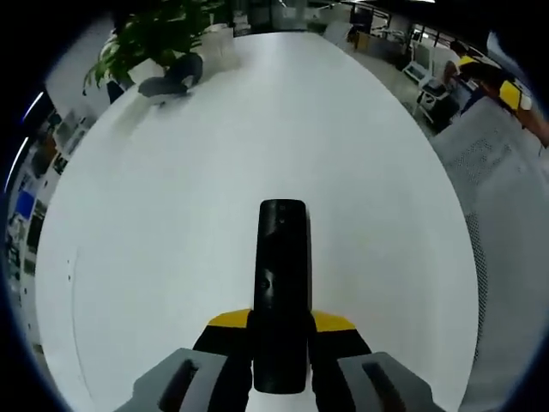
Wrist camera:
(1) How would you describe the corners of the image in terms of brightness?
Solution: The corners of the image are dark, with the edges of the view falling into shadow.
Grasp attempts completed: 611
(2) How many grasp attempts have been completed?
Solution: A total of 611 grasp attempts have been completed.
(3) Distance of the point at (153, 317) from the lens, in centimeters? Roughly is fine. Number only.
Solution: 12
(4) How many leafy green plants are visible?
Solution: One plant.
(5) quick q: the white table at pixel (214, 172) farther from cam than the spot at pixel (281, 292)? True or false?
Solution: True.
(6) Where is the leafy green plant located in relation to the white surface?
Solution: The plant is at the far left edge of the white surface.
